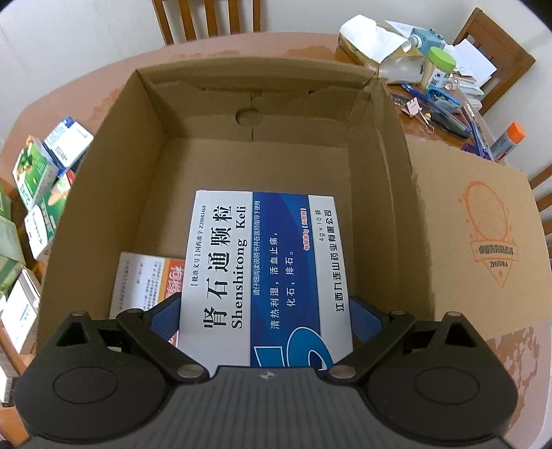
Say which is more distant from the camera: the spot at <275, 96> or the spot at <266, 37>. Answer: The spot at <266, 37>.
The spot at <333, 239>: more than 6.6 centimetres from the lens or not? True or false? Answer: True.
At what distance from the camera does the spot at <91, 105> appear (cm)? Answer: 32.3 centimetres.
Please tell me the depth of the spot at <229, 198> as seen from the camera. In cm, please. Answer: 15.0 centimetres.
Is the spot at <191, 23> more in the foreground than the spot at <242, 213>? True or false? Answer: False.
